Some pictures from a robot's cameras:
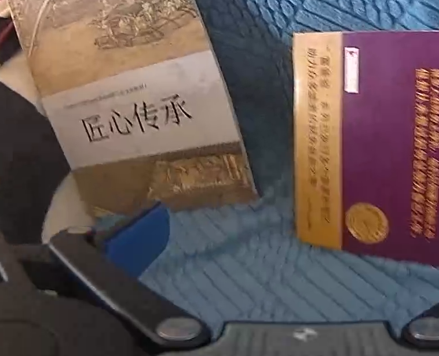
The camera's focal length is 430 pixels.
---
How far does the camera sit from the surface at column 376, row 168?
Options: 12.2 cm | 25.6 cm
25.6 cm
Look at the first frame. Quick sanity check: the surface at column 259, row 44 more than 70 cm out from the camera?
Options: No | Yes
No
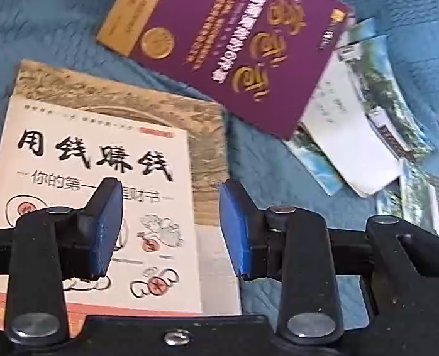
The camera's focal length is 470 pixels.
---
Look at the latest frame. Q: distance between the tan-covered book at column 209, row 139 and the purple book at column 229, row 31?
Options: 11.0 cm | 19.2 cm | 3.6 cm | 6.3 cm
11.0 cm
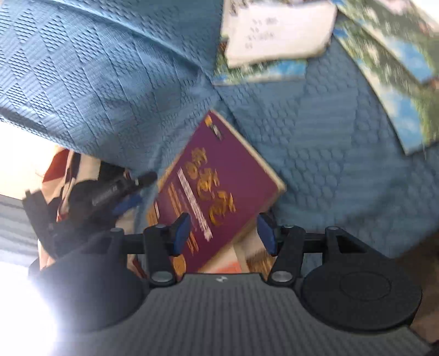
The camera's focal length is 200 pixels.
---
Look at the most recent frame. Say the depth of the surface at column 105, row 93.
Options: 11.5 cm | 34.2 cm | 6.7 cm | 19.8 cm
34.2 cm
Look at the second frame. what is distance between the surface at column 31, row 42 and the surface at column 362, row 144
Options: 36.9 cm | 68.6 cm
36.9 cm
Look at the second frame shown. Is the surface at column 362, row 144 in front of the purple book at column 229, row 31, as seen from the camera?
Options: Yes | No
No
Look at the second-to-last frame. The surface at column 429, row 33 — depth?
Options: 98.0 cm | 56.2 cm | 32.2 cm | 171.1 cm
56.2 cm
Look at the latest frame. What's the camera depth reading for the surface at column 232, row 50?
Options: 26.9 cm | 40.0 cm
26.9 cm
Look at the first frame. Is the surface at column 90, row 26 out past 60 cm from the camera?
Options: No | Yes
No
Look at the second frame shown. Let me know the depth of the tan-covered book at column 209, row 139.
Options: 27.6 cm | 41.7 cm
41.7 cm
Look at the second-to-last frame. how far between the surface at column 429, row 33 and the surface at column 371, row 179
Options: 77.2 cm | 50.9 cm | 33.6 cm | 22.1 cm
22.1 cm
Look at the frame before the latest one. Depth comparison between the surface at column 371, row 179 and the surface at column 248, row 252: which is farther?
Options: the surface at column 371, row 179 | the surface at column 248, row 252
the surface at column 371, row 179
